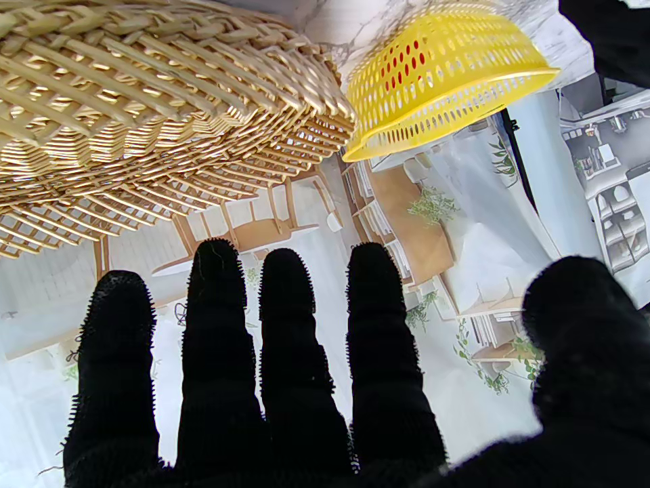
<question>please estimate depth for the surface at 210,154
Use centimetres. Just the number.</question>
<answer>33.0</answer>
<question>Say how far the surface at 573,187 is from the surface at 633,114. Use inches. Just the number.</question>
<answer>32.1</answer>
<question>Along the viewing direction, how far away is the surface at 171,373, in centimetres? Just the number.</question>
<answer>61.2</answer>
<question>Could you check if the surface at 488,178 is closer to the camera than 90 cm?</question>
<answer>Nope.</answer>
